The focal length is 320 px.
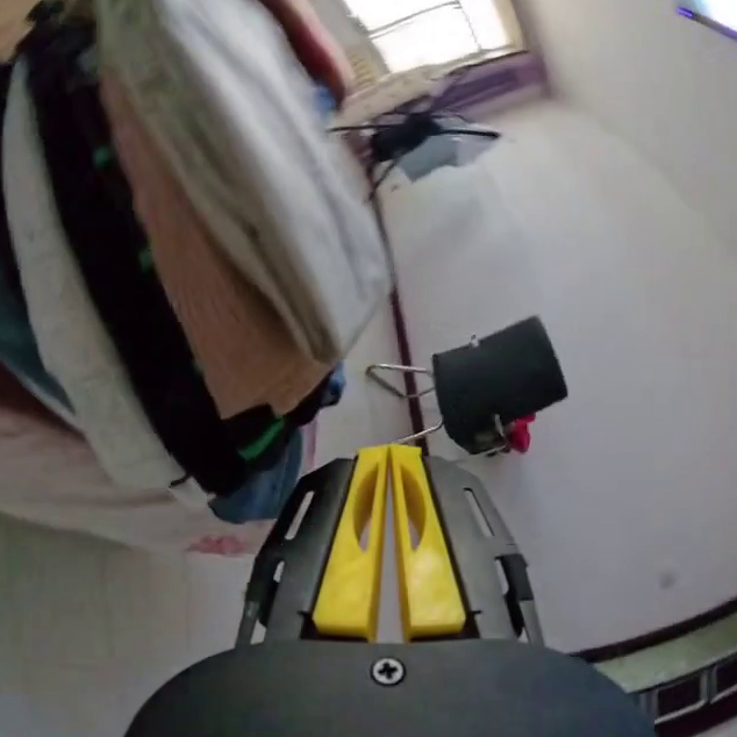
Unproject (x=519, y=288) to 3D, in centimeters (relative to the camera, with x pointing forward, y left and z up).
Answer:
(252.6, -123.8, 69.1)

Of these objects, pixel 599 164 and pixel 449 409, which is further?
pixel 599 164

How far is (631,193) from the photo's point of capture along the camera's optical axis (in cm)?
223.3

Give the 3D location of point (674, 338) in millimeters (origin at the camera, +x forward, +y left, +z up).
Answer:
(1715, -2183, 296)

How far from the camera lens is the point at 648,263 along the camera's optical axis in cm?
198.7

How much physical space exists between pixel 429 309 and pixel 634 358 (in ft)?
5.742

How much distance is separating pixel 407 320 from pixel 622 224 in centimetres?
217.5

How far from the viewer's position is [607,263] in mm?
2183

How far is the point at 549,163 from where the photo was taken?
2844 millimetres

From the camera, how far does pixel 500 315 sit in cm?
253.1

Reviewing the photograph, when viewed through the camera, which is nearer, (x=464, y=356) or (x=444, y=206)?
(x=464, y=356)

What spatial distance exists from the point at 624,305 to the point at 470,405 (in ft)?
5.078

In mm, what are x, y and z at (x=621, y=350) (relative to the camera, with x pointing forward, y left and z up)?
(1920, -1799, 184)

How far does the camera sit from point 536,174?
2872mm

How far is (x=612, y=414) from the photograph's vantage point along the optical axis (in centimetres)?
182.2

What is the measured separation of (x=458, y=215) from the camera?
3172mm

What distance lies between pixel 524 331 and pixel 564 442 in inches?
33.77

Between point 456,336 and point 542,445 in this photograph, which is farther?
point 456,336

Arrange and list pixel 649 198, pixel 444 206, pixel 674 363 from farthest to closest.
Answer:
1. pixel 444 206
2. pixel 649 198
3. pixel 674 363

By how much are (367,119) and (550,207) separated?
6.550 ft

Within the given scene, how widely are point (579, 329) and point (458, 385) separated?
3.822 ft

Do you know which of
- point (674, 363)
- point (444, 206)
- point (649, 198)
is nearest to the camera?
point (674, 363)

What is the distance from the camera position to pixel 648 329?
185.1 centimetres
